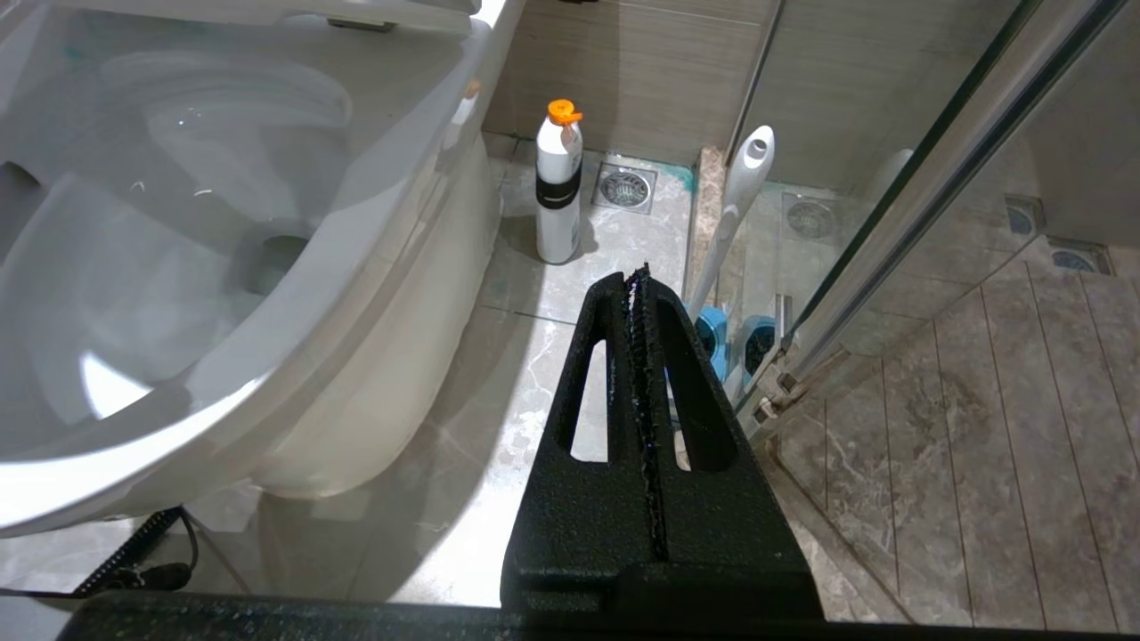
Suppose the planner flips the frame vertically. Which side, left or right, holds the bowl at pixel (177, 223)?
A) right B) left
B
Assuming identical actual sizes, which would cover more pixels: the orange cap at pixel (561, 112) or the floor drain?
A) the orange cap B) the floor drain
A
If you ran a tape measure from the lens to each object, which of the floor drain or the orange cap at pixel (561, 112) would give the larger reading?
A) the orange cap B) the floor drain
B
